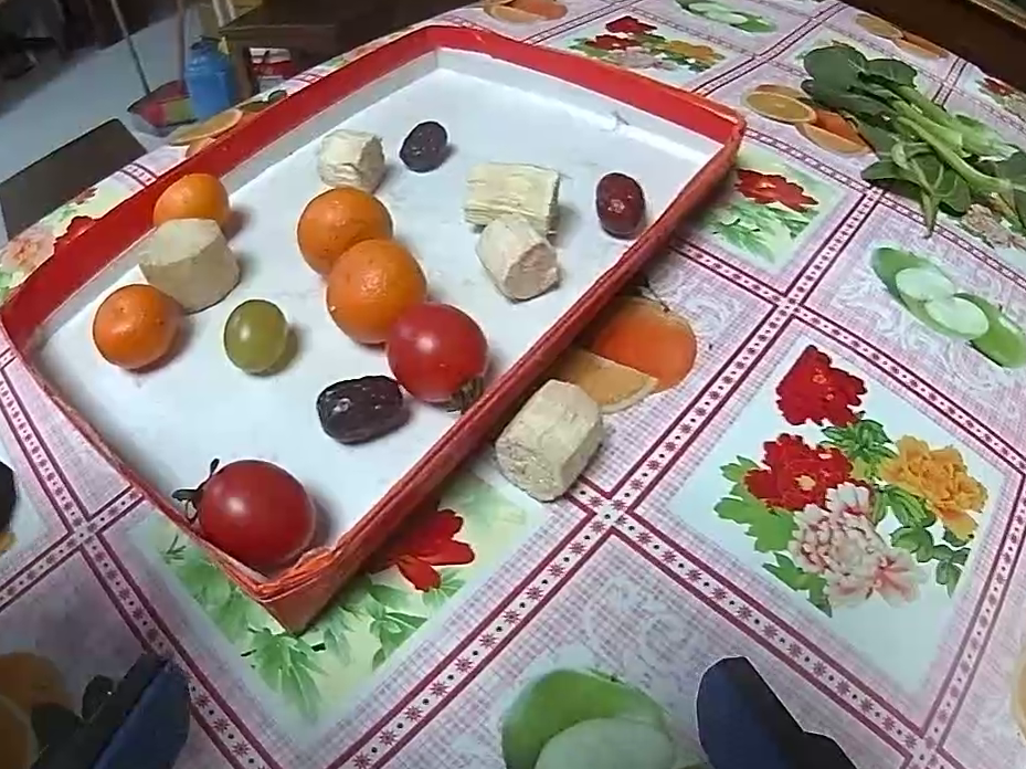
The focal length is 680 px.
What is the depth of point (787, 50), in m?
0.375
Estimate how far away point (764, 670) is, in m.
0.166
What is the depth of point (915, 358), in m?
0.216
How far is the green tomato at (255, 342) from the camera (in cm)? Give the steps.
Actual size ≈ 2.6 cm
Endpoints: (255, 299), (255, 372)
Apparent size = 372 - 299 = 73 px
Depth = focal length * actual size / apparent size = 680 * 2.6 / 73 = 24.2 cm
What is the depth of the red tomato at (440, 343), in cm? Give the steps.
Actual size ≈ 3.1 cm
Endpoints: (422, 401), (452, 306)
Apparent size = sqrt((452 - 422)^2 + (401 - 306)^2) = 100 px
Depth = focal length * actual size / apparent size = 680 * 3.1 / 100 = 21.1 cm
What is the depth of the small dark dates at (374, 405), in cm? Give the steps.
Actual size ≈ 2.8 cm
Endpoints: (320, 423), (405, 395)
Apparent size = sqrt((405 - 320)^2 + (423 - 395)^2) = 89 px
Depth = focal length * actual size / apparent size = 680 * 2.8 / 89 = 21.4 cm
